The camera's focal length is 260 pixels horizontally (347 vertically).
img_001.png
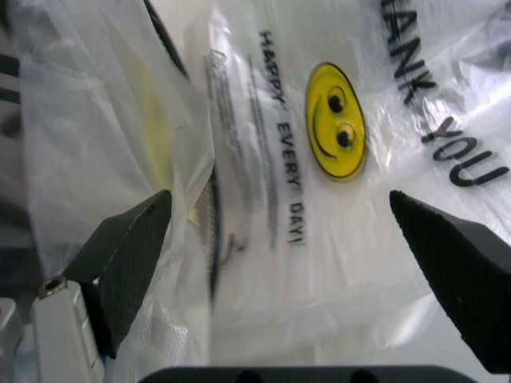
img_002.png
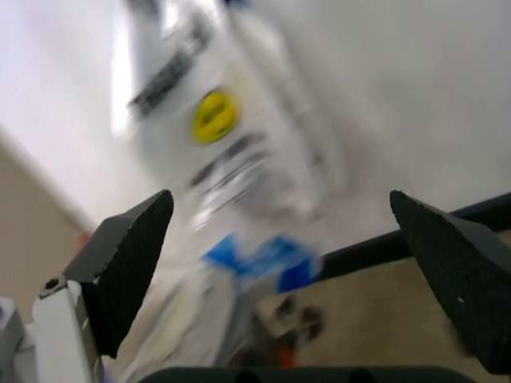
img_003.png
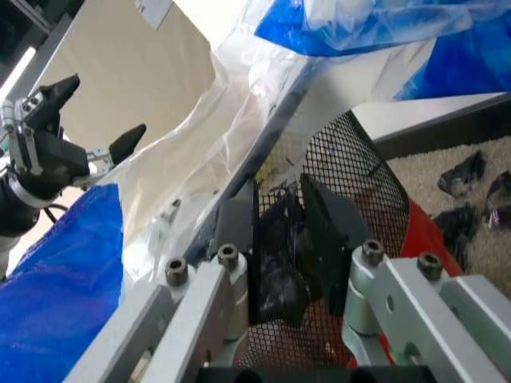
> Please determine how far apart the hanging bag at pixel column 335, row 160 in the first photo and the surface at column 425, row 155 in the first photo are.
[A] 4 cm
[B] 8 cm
B
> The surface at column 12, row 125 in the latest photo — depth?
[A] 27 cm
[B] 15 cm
A
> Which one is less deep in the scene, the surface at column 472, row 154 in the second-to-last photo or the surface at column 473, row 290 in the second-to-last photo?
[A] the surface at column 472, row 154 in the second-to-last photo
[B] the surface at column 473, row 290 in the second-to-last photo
B
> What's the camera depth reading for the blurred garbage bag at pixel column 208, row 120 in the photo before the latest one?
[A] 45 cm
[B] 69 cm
A
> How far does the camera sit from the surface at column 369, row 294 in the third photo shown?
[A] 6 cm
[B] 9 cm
B
